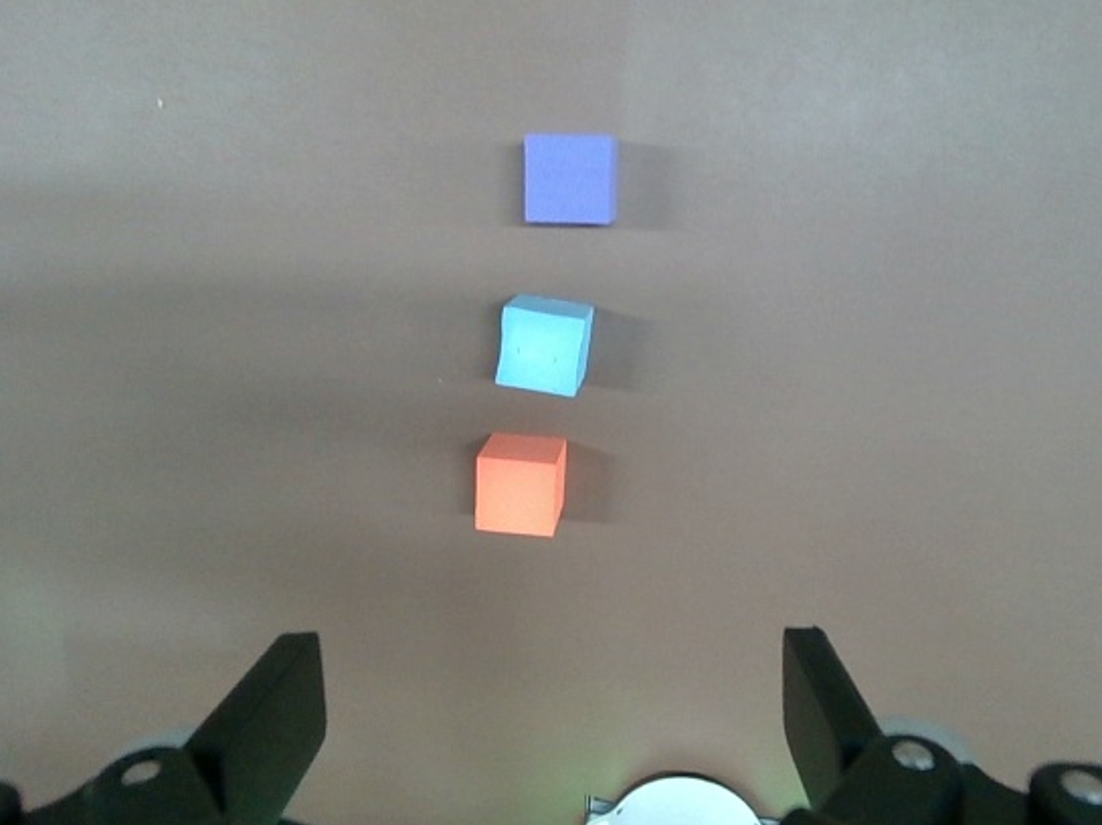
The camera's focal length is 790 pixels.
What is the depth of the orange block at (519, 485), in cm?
62.7
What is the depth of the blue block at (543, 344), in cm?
57.6
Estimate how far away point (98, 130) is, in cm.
63.2
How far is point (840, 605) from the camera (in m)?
0.659
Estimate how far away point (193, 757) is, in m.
0.112
